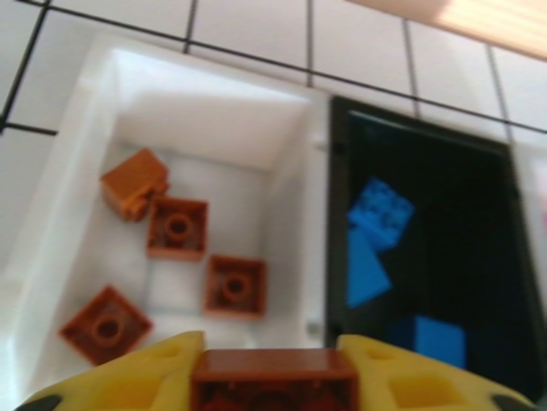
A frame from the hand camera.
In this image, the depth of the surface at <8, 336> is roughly 12.8 centimeters.
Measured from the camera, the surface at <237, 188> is 25.8 centimeters away.
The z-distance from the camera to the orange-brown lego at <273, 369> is 7.4 centimeters.
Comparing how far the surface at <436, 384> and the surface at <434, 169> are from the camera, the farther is the surface at <434, 169>.
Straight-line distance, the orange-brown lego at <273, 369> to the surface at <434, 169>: 20.9 centimeters.
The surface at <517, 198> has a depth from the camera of 22.5 centimeters.
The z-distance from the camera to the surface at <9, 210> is 21.3 centimeters.
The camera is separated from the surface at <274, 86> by 20.4 centimeters.
